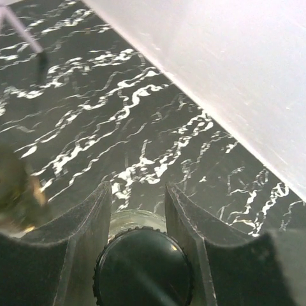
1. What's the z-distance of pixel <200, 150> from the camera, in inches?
20.3 in
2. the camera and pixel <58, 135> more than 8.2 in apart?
Yes
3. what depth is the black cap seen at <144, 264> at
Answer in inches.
3.2 in
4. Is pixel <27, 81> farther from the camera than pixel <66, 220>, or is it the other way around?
Pixel <27, 81>
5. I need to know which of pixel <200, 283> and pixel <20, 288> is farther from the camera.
Pixel <200, 283>
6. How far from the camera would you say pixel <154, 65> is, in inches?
23.2 in
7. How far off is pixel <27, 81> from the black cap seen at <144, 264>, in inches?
20.2 in
